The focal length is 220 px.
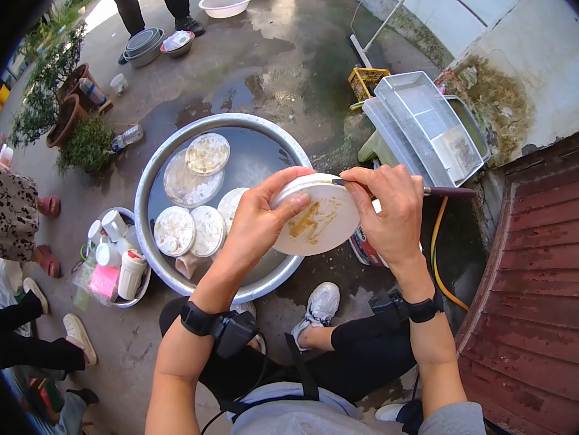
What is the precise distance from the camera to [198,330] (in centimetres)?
21.9

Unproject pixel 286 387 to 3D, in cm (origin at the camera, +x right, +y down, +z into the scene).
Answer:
(-1.4, 35.0, 36.4)

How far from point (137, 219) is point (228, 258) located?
1.719ft

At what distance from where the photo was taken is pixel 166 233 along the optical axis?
0.595 metres

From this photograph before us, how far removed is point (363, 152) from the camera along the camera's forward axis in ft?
2.370

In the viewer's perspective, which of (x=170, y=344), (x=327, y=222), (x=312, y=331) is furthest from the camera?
(x=312, y=331)

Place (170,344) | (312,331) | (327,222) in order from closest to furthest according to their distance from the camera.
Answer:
(170,344) < (327,222) < (312,331)

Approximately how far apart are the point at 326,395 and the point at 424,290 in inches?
12.68

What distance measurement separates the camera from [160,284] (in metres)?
0.663

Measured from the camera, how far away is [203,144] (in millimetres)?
642

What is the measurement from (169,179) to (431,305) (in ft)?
2.351

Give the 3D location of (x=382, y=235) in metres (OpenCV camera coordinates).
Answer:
(0.103, 0.020, 0.233)

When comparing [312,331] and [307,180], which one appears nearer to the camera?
[307,180]

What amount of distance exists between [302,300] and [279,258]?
195 millimetres

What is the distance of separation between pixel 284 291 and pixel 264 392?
37.8 centimetres

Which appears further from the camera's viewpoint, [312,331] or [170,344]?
[312,331]

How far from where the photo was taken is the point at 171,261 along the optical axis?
0.589m

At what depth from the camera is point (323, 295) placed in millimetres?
664

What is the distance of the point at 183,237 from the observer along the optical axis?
0.595 m

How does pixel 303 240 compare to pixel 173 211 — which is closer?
pixel 303 240

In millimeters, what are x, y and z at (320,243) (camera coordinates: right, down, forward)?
(48, 41, 340)

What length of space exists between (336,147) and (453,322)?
92.5 cm

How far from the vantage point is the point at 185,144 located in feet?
2.086
